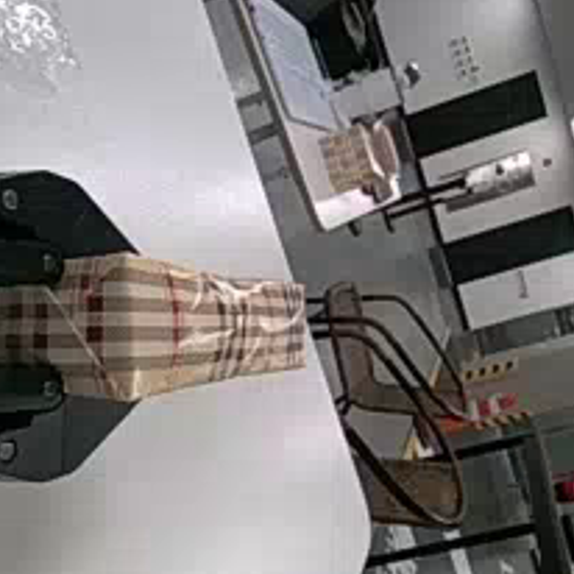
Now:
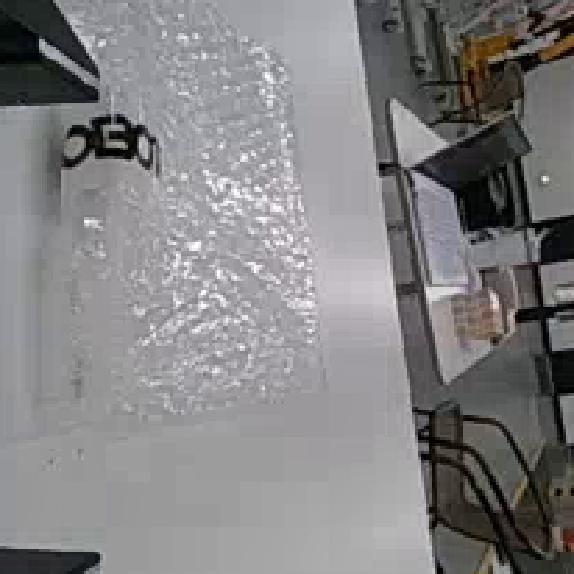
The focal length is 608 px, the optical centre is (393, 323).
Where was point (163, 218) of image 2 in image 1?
out of view
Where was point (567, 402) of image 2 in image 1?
[465, 290]
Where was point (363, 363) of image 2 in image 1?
[176, 112]
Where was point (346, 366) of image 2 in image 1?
[145, 105]
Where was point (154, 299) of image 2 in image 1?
out of view
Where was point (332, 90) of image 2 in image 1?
out of view
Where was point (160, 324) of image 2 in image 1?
out of view
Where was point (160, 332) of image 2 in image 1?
out of view
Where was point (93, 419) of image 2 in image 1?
out of view
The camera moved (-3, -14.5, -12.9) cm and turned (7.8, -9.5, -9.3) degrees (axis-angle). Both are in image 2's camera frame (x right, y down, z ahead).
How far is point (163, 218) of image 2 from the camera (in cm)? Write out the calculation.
Match in image 1: out of view, so can't triangulate
Depth by eye ≈ 31.8 cm
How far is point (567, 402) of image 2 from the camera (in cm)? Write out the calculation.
Match in image 1: (465, 290)
Lens distortion: small
Without the rotation = (465, 290) rotated by (-7.8, 9.5, 9.3) degrees = (568, 394)
Shift in y = 394 - 402 = -8 px, too small to triangulate
Depth by eye ≈ 911.6 cm
